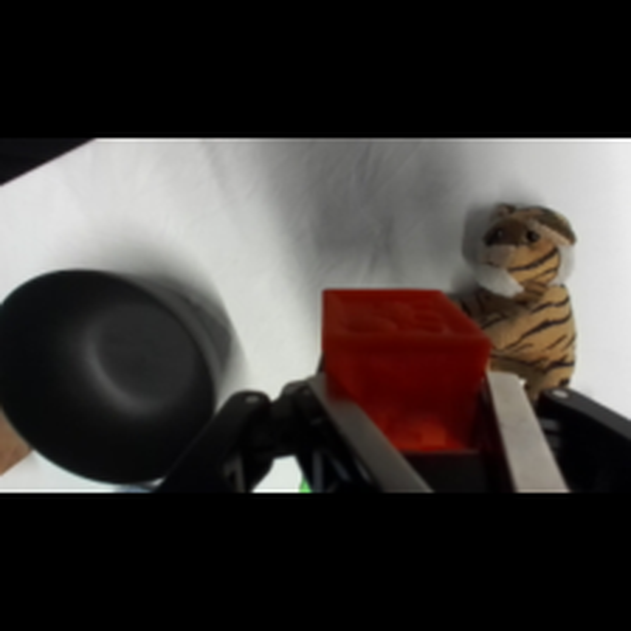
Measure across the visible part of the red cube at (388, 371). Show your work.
Actual size ~ 5.0 cm
Edge pixels: (328, 371), (483, 371)
Size in the image = 483 - 328 = 155 px
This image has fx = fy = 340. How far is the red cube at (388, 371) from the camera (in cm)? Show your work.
Depth = focal length * actual size / size in the image = 340 * 5.0 / 155 = 11.0 cm
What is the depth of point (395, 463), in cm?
7.4
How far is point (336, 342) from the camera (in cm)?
10.6
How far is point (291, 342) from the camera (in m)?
0.29
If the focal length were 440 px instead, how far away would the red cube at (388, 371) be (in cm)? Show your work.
Depth = focal length * actual size / size in the image = 440 * 5.0 / 155 = 14.2 cm
